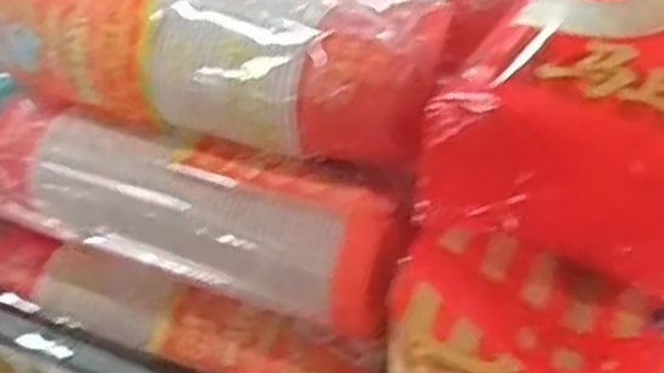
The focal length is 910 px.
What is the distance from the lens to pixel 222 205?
71.8 cm

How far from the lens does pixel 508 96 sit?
56.2cm

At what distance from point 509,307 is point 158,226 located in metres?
0.312

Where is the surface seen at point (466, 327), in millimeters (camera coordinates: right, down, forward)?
(83, 86, 559)

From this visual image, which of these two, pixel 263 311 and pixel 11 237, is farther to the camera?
pixel 11 237

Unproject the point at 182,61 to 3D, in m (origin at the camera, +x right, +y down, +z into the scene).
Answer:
(-0.114, -0.096, 0.699)

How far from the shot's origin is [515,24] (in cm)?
61.9

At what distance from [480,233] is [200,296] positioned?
27.9 cm

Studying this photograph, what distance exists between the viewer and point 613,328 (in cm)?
56.6

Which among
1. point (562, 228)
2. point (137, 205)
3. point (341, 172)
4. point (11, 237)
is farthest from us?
point (11, 237)

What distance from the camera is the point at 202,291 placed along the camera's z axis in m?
0.773

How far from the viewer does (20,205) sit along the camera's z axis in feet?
2.675

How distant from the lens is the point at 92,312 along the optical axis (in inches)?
31.49

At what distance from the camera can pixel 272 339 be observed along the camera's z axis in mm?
740

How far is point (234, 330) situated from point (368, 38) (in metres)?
0.270

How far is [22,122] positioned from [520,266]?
45.4cm

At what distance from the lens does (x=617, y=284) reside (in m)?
0.591

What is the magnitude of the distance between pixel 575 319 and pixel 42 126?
19.01 inches

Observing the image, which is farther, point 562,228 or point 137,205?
point 137,205

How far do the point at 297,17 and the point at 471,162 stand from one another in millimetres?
187

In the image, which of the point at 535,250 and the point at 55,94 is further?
the point at 55,94

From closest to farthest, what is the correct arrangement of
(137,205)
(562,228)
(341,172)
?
(562,228) < (341,172) < (137,205)

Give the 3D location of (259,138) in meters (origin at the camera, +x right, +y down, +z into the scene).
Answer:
(-0.054, -0.036, 0.683)
